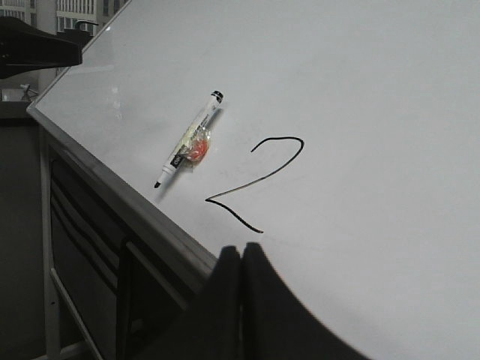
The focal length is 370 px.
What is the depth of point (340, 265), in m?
0.285
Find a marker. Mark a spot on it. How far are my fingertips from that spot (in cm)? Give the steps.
Where the fingertips would meet: at (245, 271), depth ≈ 11.7 cm
Marker: at (174, 161), depth ≈ 41.8 cm
Ahead = object depth − fingertip depth = 41.8 − 11.7 = 30.1 cm
Right of the fingertips ≈ -7.9 cm
Down from the fingertips ≈ -4.4 cm
Total distance = √(ahead² + right² + down²) = √(30.1² + (-7.9)² + (-4.4)²) = 31.4 cm
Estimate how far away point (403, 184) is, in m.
0.295
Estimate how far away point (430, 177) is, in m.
0.288
